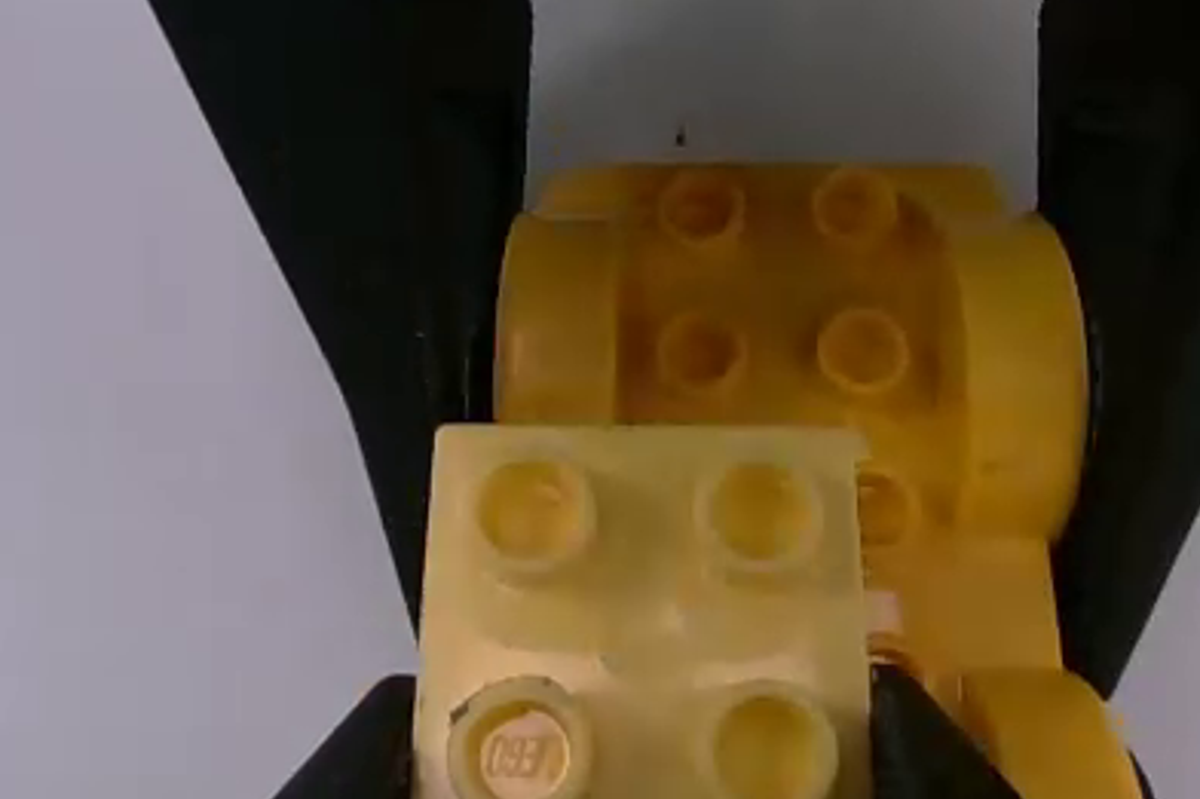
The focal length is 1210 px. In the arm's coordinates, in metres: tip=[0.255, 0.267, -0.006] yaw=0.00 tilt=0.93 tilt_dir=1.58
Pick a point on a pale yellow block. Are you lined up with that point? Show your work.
Pale yellow block: pixel (650, 595)
Where the gripper would land if lowered vertically: (640, 739)
Error right in the picture ≈ 0.001 m
Error up in the picture ≈ 0.008 m
Picture right, in the arm's axes = (cos(yaw), sin(yaw)) = (cos(0.00), sin(0.00)) = (1.000, 0.000)
Picture up, in the arm's axes = (-sin(yaw), cos(yaw)) = (0.000, 1.000)
Move = error right * picture right + error up * picture up = 0.001 * (1.000, 0.000) + 0.008 * (0.000, 1.000) = (0.001, 0.008) m
New position = tip + move = (0.255, 0.267) + (0.001, 0.008) = (0.256, 0.275) m
Distance to move = sqrt(0.001^2 + 0.008^2) = 0.008 m
Lined up (within 0.02 m)? 0.008 < 0.02, so yes
